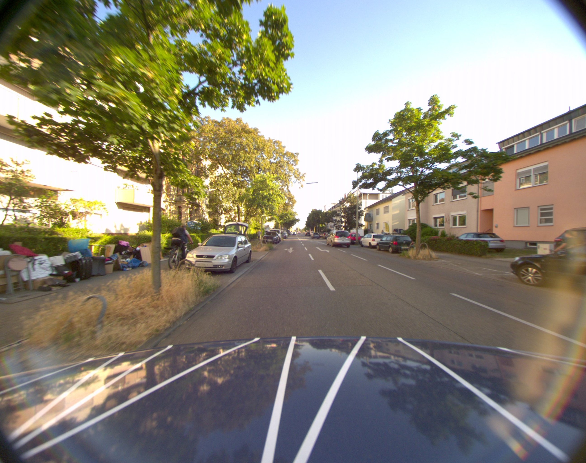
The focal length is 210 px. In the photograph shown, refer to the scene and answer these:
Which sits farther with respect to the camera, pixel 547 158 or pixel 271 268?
pixel 547 158

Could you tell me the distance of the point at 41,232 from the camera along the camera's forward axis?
22.0ft

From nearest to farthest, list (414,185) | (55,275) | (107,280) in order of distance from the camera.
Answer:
(55,275), (107,280), (414,185)

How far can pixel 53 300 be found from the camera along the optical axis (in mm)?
4746

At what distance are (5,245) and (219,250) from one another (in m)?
5.04

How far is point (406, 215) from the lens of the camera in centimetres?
3233

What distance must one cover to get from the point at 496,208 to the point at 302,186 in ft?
66.6

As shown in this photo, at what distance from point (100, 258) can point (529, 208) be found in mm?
27526

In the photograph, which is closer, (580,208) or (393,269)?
(393,269)

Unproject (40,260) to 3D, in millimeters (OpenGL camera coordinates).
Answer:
(-6971, -723, -5652)

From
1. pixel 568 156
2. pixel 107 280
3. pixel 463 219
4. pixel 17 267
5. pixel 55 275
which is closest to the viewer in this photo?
pixel 17 267

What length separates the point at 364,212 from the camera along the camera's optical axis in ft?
185

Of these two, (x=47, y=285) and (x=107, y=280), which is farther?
(x=107, y=280)

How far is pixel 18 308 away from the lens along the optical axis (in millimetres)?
4226

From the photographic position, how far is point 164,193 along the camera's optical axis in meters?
22.6

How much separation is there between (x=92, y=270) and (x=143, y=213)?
15954 mm

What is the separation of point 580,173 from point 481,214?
295 inches

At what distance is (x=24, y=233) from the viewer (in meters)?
6.49

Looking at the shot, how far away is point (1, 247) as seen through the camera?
4905 mm

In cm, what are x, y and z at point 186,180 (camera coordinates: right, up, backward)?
(-309, 153, -590)

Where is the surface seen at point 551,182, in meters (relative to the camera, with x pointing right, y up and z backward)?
(18.52, 3.69, -14.82)

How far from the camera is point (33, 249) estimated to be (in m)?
5.51

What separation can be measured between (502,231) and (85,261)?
90.9 ft
